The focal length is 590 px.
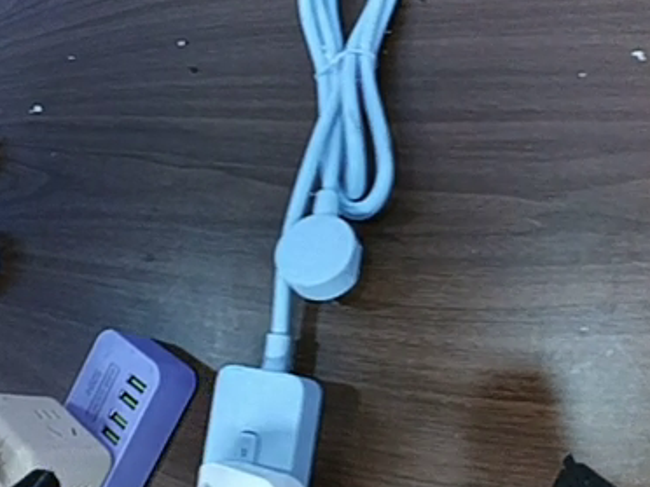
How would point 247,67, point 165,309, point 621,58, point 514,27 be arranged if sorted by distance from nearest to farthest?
1. point 621,58
2. point 514,27
3. point 165,309
4. point 247,67

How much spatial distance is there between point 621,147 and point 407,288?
0.395 feet

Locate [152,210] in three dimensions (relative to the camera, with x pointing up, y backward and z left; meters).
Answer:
(0.019, -0.341, 0.102)

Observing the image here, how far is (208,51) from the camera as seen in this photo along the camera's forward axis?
1.183 feet

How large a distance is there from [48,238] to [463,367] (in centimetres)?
28.0

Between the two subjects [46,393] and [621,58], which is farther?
[46,393]

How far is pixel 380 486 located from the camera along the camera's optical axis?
0.253m

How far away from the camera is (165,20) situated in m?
0.386

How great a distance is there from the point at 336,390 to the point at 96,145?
232 mm

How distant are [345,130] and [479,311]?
0.106 meters

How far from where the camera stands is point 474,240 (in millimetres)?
267

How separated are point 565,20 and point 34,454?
32.6cm

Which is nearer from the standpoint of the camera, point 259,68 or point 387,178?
point 387,178

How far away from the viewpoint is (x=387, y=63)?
0.309 metres

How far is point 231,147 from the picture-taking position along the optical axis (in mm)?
332

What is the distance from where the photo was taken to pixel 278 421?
0.250 metres

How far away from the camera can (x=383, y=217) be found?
28.7 centimetres

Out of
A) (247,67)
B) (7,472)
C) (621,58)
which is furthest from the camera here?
(247,67)

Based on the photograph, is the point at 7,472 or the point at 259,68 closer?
the point at 7,472

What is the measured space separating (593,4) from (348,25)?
138 millimetres

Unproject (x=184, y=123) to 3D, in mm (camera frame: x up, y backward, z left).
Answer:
(73, -350, 86)

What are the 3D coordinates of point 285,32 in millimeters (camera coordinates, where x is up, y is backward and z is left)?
(127, -341, 23)

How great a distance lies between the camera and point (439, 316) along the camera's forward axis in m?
0.264
